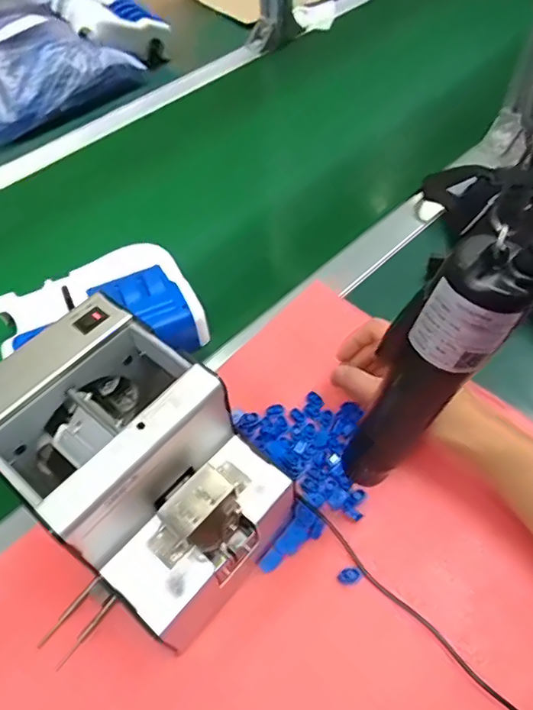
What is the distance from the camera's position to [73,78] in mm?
767

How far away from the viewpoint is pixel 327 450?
433 millimetres

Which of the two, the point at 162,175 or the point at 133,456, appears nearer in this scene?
the point at 133,456

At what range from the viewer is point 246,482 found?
1.136 ft

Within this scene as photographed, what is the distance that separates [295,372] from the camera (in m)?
0.48

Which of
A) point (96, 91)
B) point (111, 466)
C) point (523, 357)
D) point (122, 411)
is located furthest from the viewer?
point (96, 91)

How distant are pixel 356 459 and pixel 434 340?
0.15 metres

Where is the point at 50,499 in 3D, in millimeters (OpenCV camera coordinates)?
(-115, 77, 280)

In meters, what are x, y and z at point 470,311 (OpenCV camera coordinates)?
(0.079, -0.017, 0.204)

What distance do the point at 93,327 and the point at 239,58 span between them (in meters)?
0.75

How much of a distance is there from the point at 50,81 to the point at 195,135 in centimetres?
61.5

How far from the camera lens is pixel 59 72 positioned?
762mm

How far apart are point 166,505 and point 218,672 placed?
0.14 metres

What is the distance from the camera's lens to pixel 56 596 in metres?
0.39

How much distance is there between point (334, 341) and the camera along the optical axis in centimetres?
47.1

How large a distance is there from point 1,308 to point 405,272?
0.40 meters

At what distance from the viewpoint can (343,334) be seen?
1.531 ft

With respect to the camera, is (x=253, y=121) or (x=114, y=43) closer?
(x=114, y=43)

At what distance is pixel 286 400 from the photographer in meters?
0.48

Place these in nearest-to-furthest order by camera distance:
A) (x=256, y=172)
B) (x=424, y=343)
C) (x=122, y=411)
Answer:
1. (x=424, y=343)
2. (x=122, y=411)
3. (x=256, y=172)

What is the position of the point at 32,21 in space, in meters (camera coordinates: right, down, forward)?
(-0.350, -0.498, 0.786)

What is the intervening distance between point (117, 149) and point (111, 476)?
121.5 centimetres

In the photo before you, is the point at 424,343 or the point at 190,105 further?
the point at 190,105
